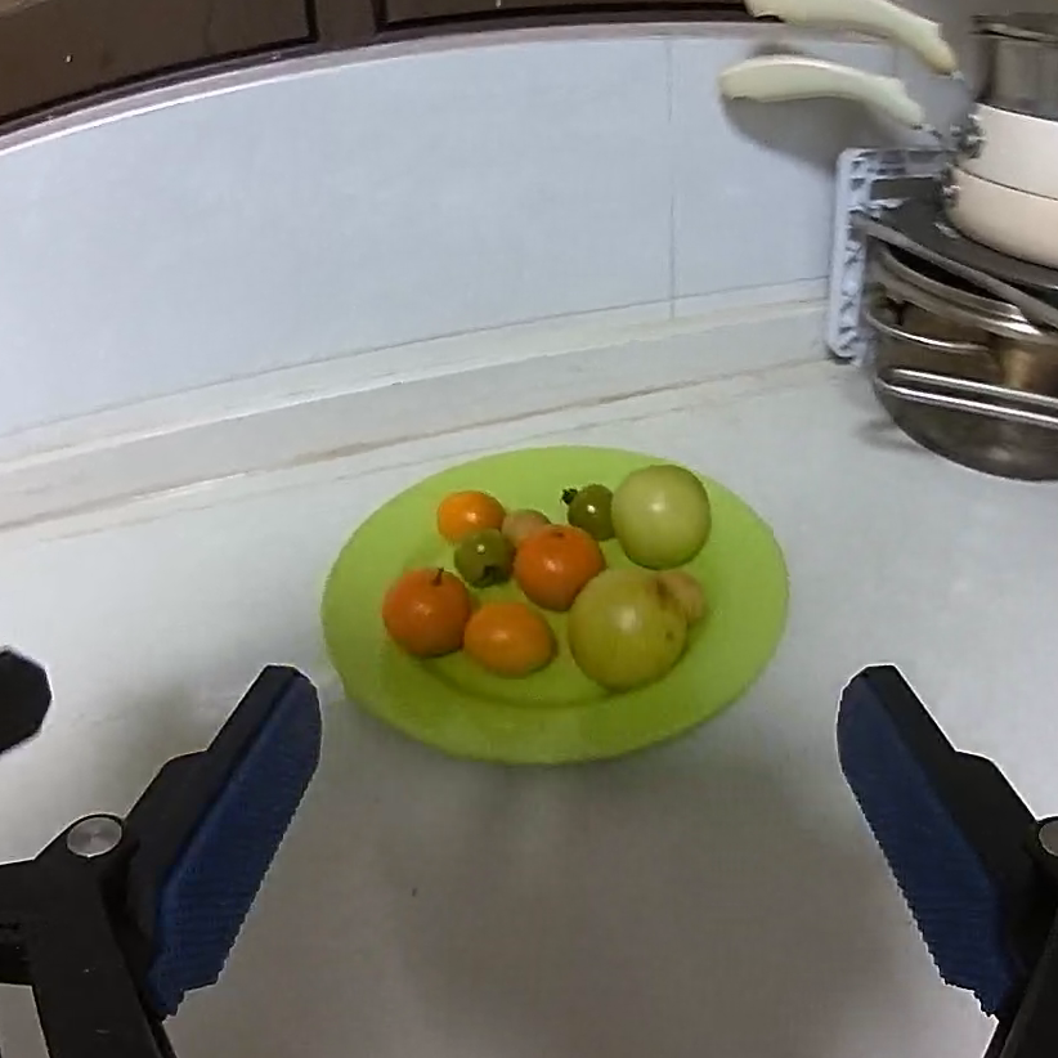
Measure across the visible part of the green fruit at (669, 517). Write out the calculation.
Actual size ≈ 4.7 cm
Edges: (612, 517), (709, 517)
Apparent size = 709 - 612 = 97 px
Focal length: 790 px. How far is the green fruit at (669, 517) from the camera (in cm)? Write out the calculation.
Depth = focal length · actual size / apparent size = 790 · 4.7 / 97 = 38.3 cm
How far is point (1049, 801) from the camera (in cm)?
25.8
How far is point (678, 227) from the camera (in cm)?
52.6
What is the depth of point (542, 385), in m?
0.537
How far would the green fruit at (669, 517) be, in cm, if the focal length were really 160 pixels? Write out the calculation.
Depth = focal length · actual size / apparent size = 160 · 4.7 / 97 = 7.8 cm
